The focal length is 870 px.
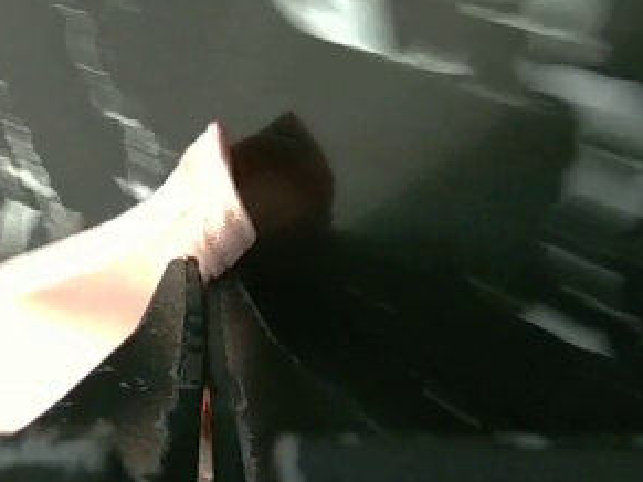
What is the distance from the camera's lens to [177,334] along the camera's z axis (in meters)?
0.110

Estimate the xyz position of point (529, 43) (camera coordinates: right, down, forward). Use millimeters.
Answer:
(25, -24, 108)

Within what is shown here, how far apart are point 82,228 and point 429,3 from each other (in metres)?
0.094

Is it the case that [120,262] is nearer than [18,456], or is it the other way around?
[18,456]

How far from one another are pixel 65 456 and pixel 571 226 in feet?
0.281

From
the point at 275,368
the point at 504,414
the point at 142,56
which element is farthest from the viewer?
the point at 142,56

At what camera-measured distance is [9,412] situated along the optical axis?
0.202 metres

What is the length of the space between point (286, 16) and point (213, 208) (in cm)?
3.4

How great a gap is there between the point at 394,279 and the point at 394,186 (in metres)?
0.014

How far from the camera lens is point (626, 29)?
0.330 feet

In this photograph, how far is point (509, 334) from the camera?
4.65 inches

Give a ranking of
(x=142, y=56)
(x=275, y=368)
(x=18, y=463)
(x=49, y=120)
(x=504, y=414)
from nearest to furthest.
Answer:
(x=18, y=463), (x=275, y=368), (x=504, y=414), (x=142, y=56), (x=49, y=120)

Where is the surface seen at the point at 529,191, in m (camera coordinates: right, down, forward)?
(0.026, -0.006, 0.112)

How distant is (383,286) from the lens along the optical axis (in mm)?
130

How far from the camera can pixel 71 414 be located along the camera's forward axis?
0.084m

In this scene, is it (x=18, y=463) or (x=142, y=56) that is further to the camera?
(x=142, y=56)

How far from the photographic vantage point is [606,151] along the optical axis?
0.105 meters

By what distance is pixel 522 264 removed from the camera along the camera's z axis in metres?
0.115

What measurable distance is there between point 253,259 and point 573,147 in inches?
2.32

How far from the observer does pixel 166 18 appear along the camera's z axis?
0.150m

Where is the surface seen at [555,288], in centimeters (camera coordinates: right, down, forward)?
(2.9, 0.6, 11.3)

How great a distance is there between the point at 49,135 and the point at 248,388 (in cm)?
10.8

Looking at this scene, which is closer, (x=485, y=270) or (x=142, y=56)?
(x=485, y=270)
